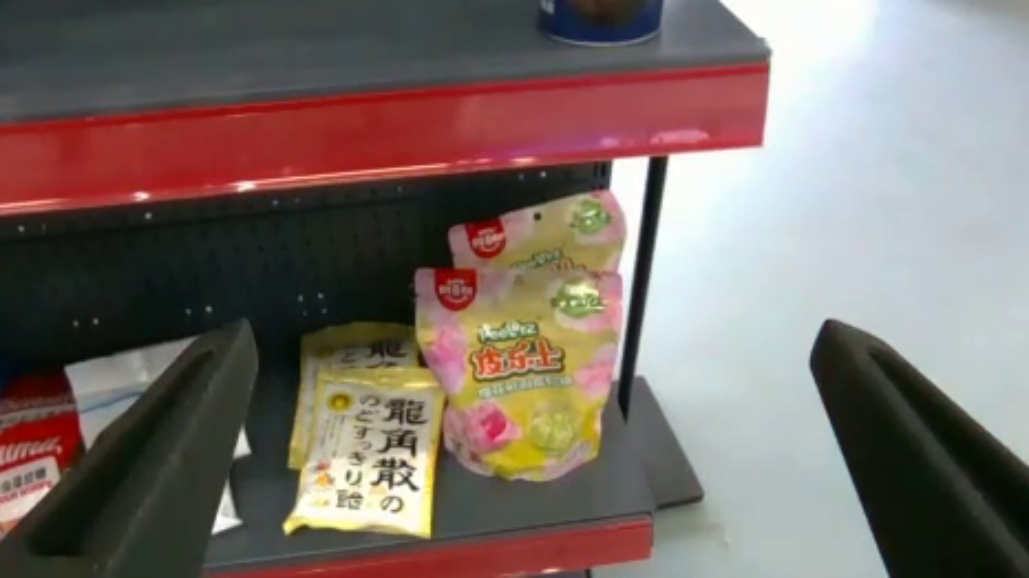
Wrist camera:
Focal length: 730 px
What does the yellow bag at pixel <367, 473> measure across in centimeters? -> 12.1 centimeters
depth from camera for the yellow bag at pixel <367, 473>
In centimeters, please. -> 68.2 centimeters
